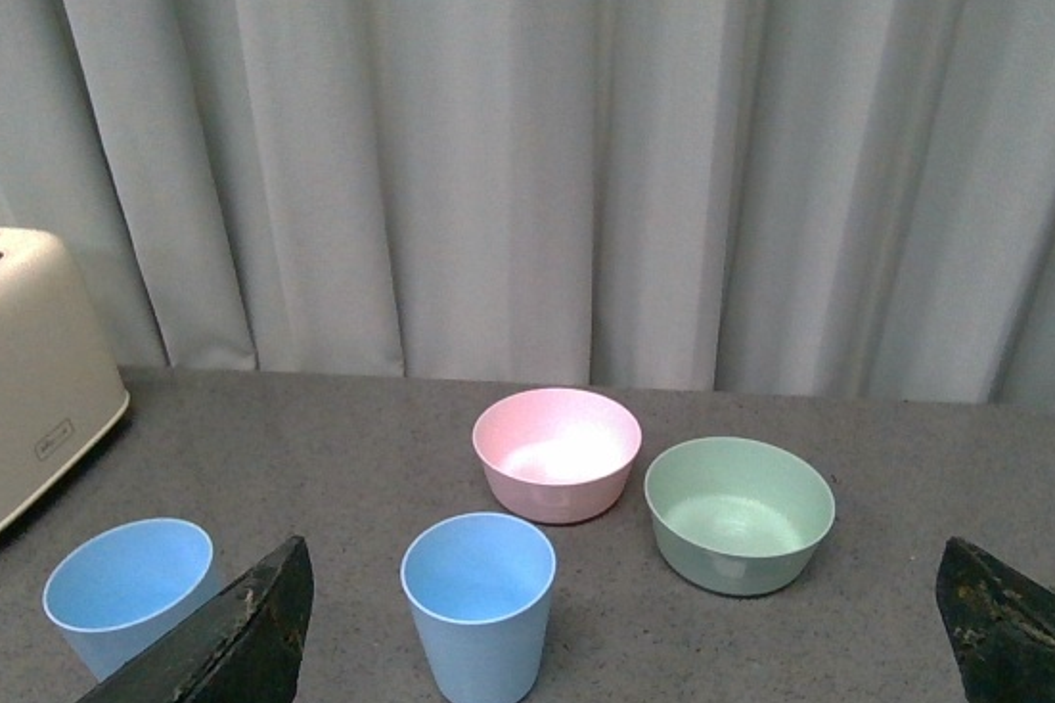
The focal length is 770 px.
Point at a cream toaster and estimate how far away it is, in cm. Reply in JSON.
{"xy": [29, 391], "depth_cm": 52.5}
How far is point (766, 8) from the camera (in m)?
0.56
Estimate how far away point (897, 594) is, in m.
0.47
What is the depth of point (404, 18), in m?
0.55
